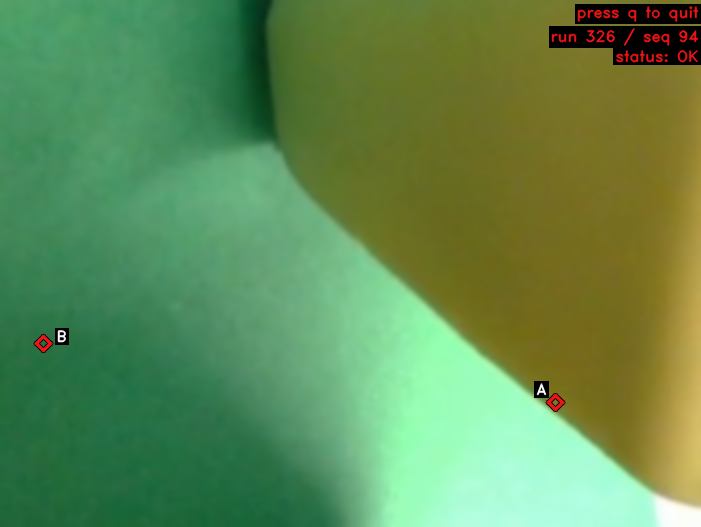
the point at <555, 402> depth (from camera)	5.6 centimeters.
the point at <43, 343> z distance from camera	6.3 centimeters.
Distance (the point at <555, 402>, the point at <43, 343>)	3.4 centimeters.
